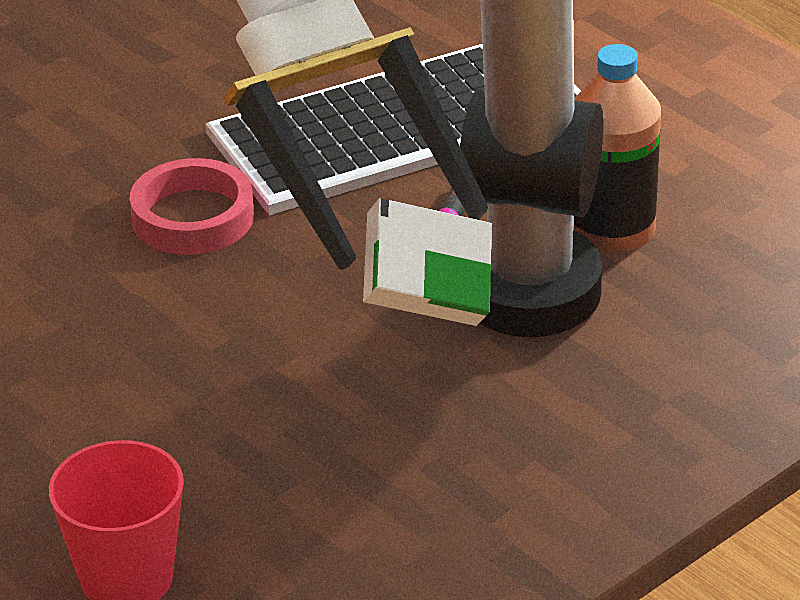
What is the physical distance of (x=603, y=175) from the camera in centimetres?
204.6

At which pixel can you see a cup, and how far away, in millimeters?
(115, 501), 1817 millimeters

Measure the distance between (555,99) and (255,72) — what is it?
1.041 feet

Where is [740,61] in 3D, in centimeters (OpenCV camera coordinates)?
(29.5, -20.6, 230.1)

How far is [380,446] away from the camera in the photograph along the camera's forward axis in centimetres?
191.7

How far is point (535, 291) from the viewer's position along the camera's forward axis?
1.998 m

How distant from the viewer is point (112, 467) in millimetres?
1803

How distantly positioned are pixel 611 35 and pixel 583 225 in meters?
0.309

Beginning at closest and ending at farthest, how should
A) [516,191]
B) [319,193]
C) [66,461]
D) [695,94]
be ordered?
[319,193]
[66,461]
[516,191]
[695,94]

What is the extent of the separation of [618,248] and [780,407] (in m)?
0.217

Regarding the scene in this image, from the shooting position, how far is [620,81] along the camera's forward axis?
2017 millimetres

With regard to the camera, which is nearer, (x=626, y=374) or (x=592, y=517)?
(x=592, y=517)

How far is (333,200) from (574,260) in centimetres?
23.1

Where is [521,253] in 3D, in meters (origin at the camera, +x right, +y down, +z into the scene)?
(0.091, -0.035, 1.987)

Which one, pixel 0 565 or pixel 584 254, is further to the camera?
pixel 584 254

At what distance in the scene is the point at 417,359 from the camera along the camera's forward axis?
1.993 meters

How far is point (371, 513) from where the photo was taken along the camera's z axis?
1.862 metres

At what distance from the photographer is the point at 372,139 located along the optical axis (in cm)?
219.0
